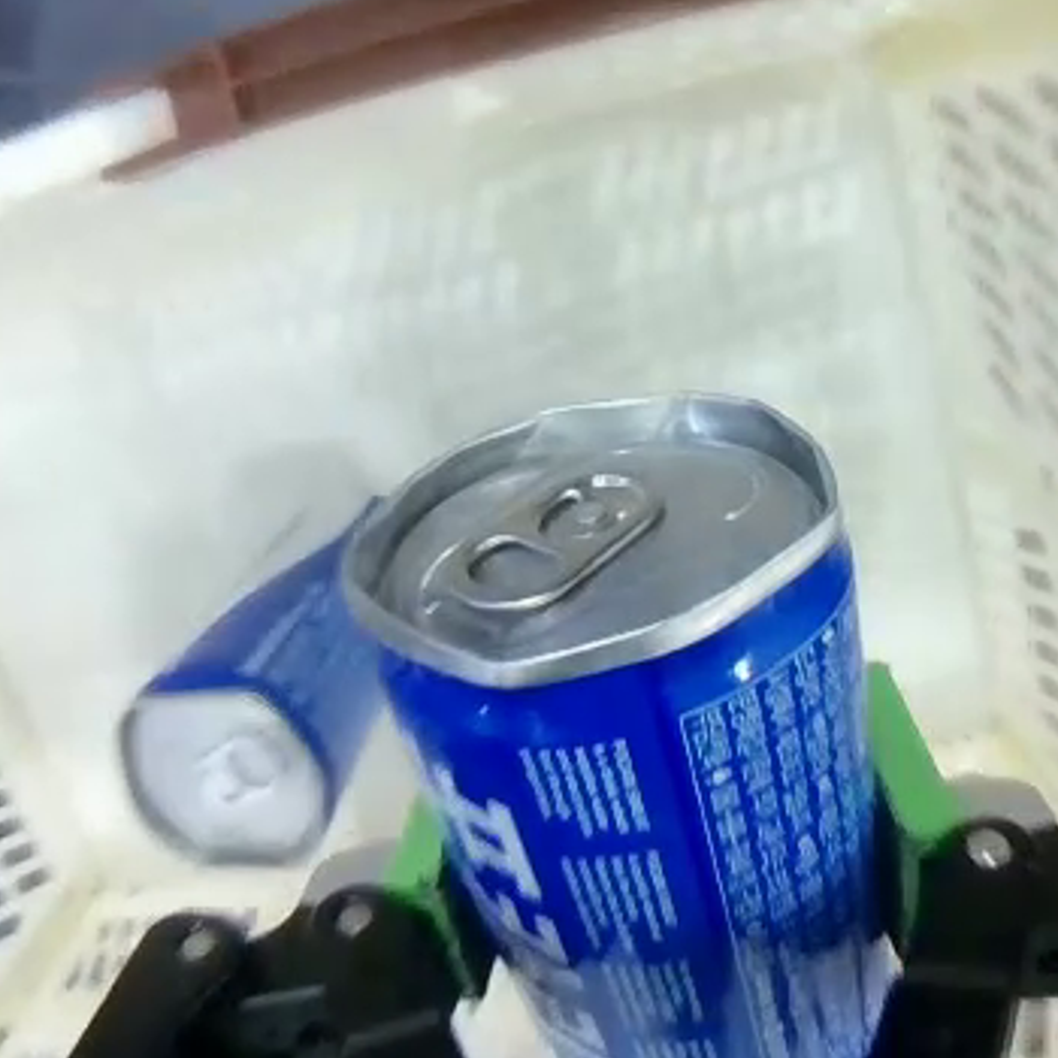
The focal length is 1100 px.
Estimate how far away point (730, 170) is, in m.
0.323
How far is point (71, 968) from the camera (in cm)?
33.1
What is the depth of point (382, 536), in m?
0.110
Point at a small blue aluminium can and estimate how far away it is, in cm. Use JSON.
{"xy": [606, 593], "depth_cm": 9.9}
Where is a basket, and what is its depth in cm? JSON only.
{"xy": [572, 140], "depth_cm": 32.0}
